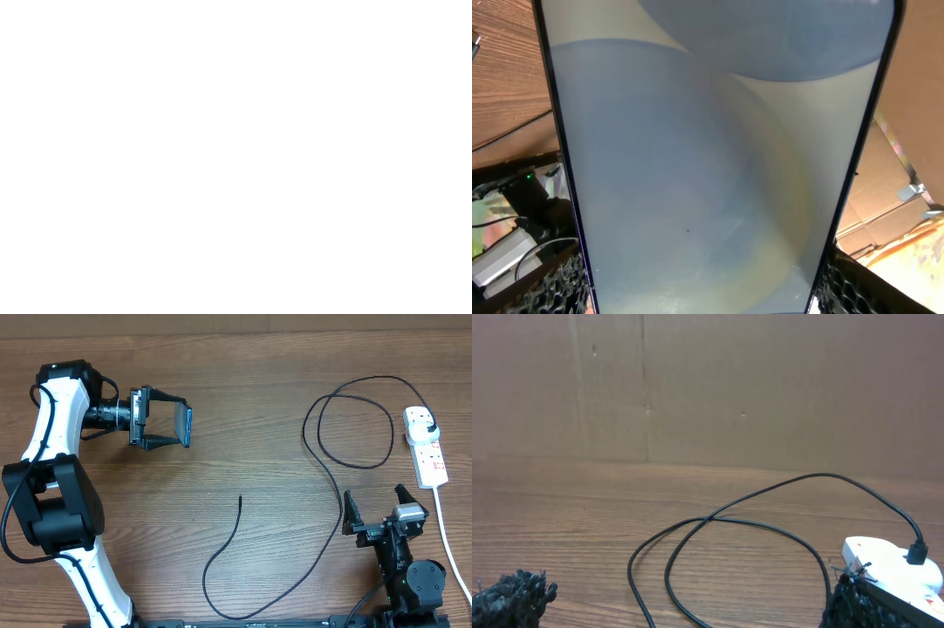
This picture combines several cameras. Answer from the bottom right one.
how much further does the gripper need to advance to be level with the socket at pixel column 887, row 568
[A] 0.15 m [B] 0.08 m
A
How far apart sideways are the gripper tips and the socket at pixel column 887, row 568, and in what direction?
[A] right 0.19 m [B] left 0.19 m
A
